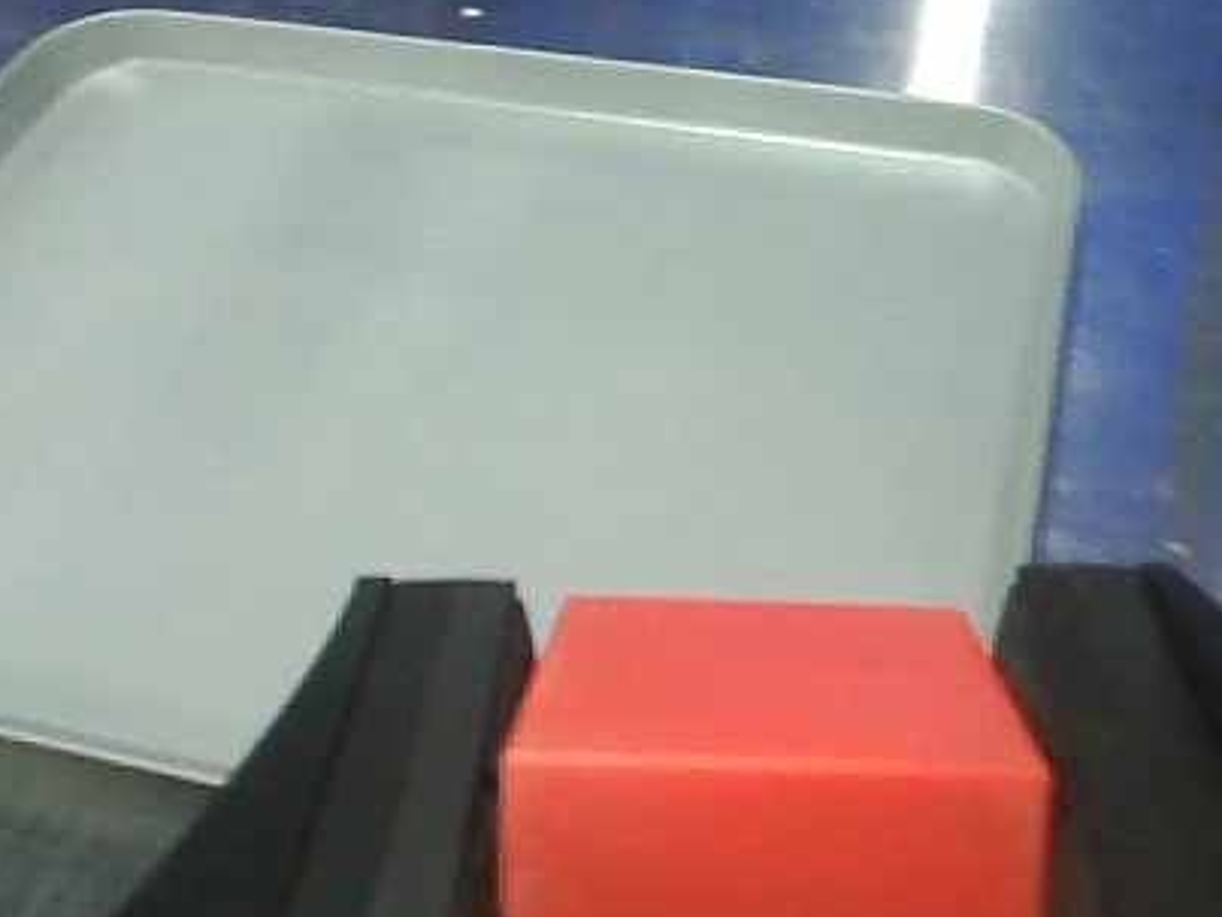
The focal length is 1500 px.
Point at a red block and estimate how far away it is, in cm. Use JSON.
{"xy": [778, 806], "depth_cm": 8.6}
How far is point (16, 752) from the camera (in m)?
0.325
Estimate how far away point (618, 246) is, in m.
0.407
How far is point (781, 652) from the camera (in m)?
0.104
